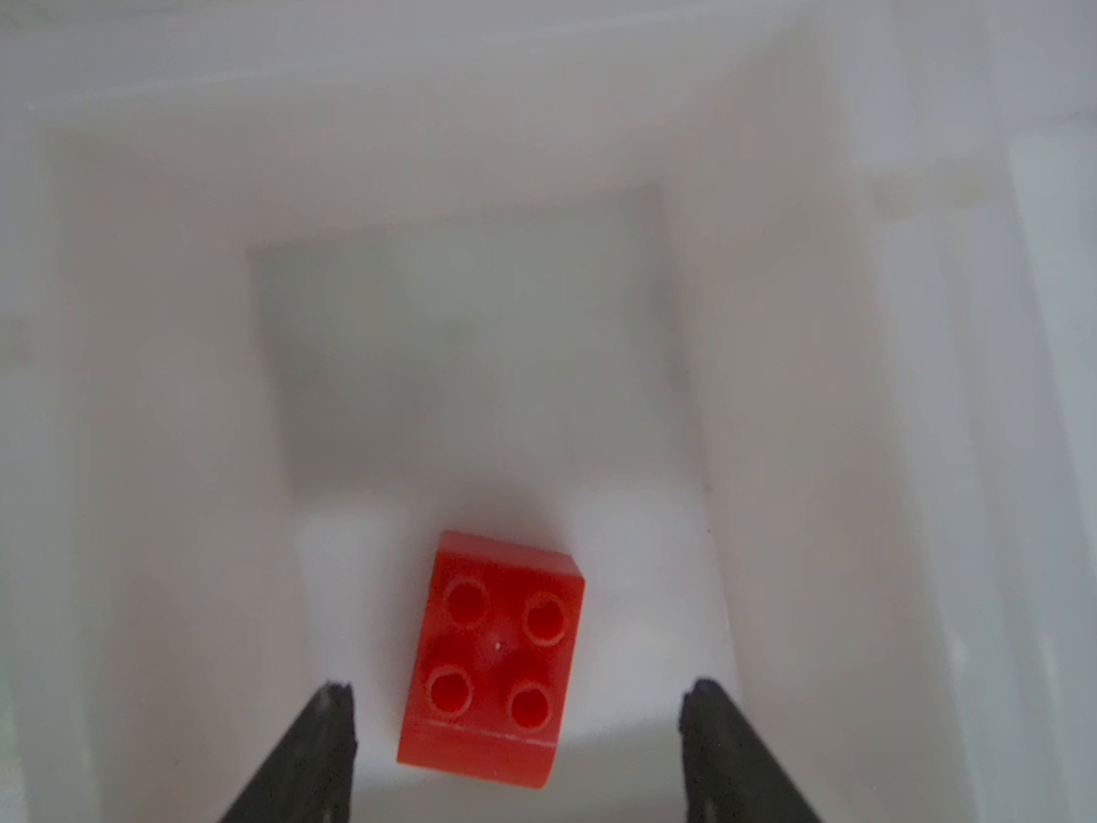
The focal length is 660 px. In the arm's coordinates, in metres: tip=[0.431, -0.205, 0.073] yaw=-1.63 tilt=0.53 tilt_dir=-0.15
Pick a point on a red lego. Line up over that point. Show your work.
Red lego: pixel (482, 716)
Where the gripper would land: (515, 631)
Error right in the image ≈ -0.006 m
Error up in the image ≈ -0.016 m
Image right, in the arm's axes = (cos(yaw), sin(yaw)) = (cos(-1.63), sin(-1.63)) = (-0.059, -0.998)
Image up, in the arm's axes = (-sin(yaw), cos(yaw)) = (0.998, -0.059)
Move = error right × image right + error up × image up = -0.006 × (-0.059, -0.998) + (-0.016) × (0.998, -0.059) = (-0.016, 0.007) m
New position = tip + move = (0.431, -0.205) + (-0.016, 0.007) = (0.415, -0.198) m
Distance to move = √((-0.016)² + 0.007²) = 0.017 m
Already lined up (within 0.02 m)? 0.017 < 0.02, so yes
